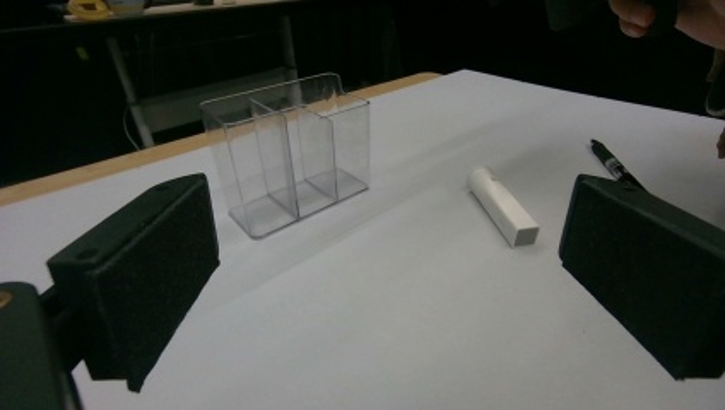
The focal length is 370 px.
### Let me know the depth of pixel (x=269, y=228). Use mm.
That's 317 millimeters.

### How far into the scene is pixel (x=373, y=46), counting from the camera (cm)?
Maybe 276.4 centimeters.

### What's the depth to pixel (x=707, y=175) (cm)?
36.6 centimeters.

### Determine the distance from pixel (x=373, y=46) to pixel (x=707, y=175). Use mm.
roughly 2674 millimeters

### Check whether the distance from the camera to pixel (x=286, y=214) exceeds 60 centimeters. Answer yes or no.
No.

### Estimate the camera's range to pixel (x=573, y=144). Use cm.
The camera is 43.8 centimeters from pixel (x=573, y=144).

